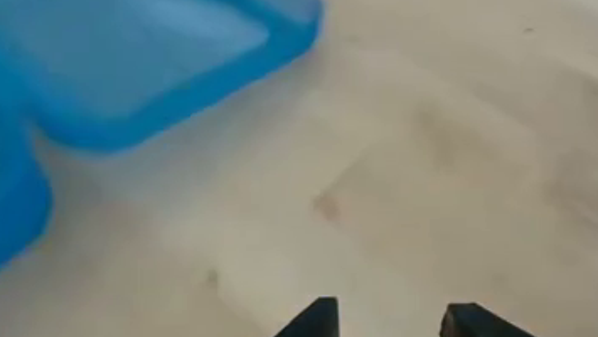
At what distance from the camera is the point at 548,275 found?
188 millimetres

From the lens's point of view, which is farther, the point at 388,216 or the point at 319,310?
the point at 388,216

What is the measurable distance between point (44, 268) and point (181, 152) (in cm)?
6.8

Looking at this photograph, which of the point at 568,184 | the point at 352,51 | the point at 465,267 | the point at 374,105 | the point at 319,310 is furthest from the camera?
the point at 352,51

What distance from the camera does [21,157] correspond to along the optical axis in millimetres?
193

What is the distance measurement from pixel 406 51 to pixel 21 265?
7.34 inches

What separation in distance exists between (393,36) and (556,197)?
0.365 ft

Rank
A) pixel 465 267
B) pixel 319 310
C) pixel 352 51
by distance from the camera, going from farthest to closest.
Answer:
1. pixel 352 51
2. pixel 465 267
3. pixel 319 310

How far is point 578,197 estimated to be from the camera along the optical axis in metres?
0.207

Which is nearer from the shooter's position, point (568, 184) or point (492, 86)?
point (568, 184)

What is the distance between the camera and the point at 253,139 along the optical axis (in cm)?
23.2

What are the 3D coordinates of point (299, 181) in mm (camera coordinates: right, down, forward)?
(0, 5, 218)

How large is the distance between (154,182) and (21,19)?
0.421ft

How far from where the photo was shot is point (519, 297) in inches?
7.20

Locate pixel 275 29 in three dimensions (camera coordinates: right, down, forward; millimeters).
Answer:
(-11, -66, 271)

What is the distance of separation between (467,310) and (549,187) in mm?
137

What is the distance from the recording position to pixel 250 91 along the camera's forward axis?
249 mm

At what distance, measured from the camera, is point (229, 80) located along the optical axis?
233mm

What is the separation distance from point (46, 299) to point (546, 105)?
0.215 m

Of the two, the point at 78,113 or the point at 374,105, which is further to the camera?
the point at 374,105

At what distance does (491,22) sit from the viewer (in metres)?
0.273

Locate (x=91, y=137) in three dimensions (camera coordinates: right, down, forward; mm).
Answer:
(-74, -11, 204)

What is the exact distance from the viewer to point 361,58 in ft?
0.856
